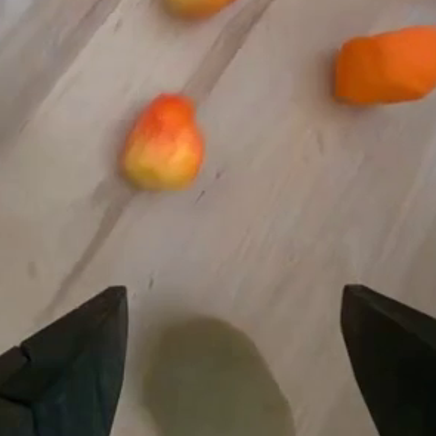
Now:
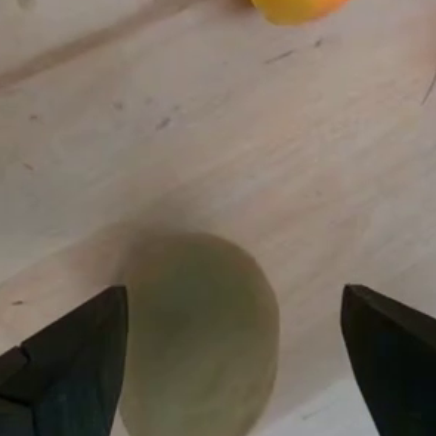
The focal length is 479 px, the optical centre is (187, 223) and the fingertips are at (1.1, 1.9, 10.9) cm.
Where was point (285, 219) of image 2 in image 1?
[280, 288]
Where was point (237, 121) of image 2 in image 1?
[199, 252]
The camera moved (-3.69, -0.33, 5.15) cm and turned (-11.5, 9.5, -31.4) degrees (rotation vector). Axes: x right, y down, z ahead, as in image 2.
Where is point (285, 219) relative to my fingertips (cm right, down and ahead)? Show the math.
Same point in image 1: (280, 288)
Lens distortion: small
With the camera's turn undone = (280, 288) rotated by (11.5, -9.5, 31.4) degrees = (182, 212)
Disparity in x = 182 - 285 = -103 px
Pixels from centre = 182 - 187 = -5 px
Depth = (focal length · move right - pixels from centre · move ahead) / disparity = (479 · (-3.69) - (-5) · 5.15) / (-103) = (-1767.51 - (-25.75)) / (-103) = -1741.76 / (-103) = 16.9 cm
Right of the camera = (x - centre x) · depth / focal length = (285 - 187) · 16.9 / 479 = 3.5 cm
Down from the camera = (y - centre y) · depth / focal length = (219 - 223) · 16.9 / 479 = -0.1 cm
Offset = (right, down, depth) - fingertips = (3.5, -0.1, 16.9) - (1.1, 1.9, 10.9) = (2.4, -2.0, 6.0) cm
Would the fingertips close on that exact spot? no
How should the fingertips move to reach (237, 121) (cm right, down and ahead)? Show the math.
Same point in image 1: (199, 252)
Lens distortion: small
With the camera's turn undone = (199, 252) rotated by (11.5, -9.5, 31.4) degrees = (132, 140)
Disparity in x = 132 - 237 = -105 px
Pixels from centre = 132 - 187 = -55 px
Depth = (focal length · move right - pixels from centre · move ahead) / disparity = (479 · (-3.69) - (-55) · 5.15) / (-105) = (-1767.51 - (-283.25)) / (-105) = -1484.26 / (-105) = 14.1 cm
Right of the camera = (x - centre x) · depth / focal length = (237 - 187) · 14.1 / 479 = 1.5 cm
Down from the camera = (y - centre y) · depth / focal length = (121 - 223) · 14.1 / 479 = -3.0 cm
Offset = (right, down, depth) - fingertips = (1.5, -3.0, 14.1) - (1.1, 1.9, 10.9) = (0.4, -4.9, 3.2) cm
Would the fingertips close on that exact spot? no
